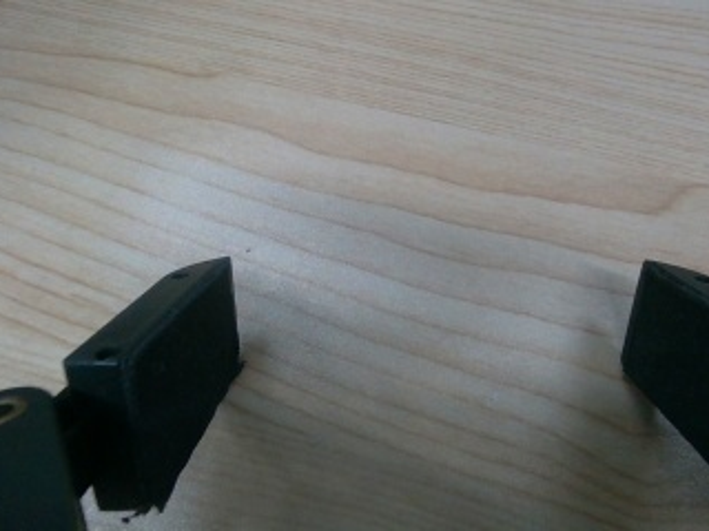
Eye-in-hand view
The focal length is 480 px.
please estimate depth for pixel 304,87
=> 13.8 cm
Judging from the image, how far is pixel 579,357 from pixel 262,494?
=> 6.8 cm
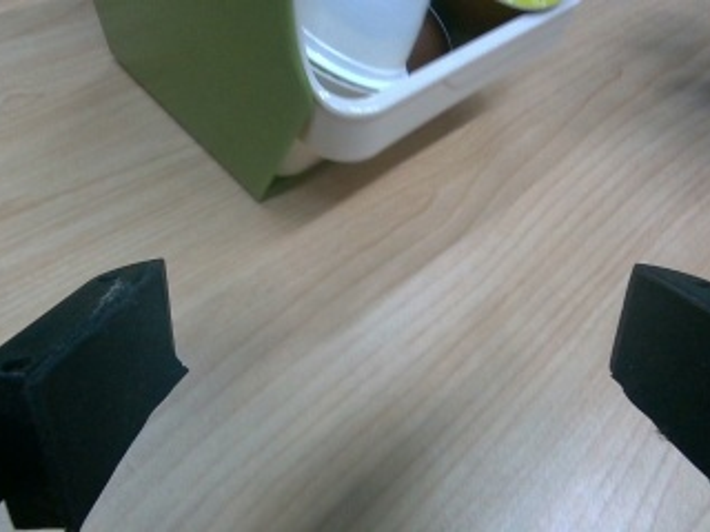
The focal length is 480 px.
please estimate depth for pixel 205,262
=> 17.3 cm
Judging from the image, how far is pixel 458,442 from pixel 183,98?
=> 16.1 cm
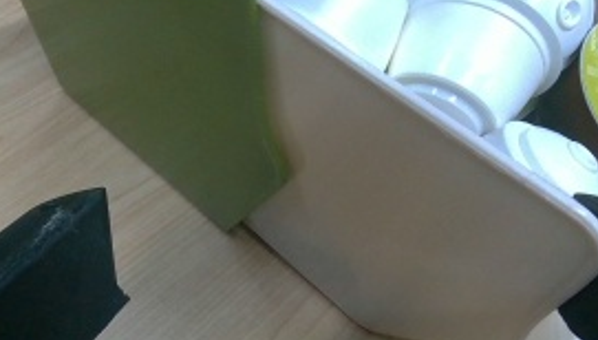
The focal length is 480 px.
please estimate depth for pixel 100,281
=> 8.7 cm
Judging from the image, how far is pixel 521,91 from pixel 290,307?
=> 10.8 cm
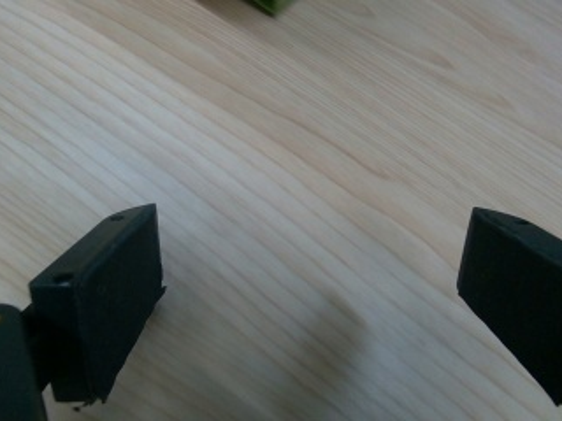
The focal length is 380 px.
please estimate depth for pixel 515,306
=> 7.6 cm
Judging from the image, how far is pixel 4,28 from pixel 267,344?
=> 13.8 cm
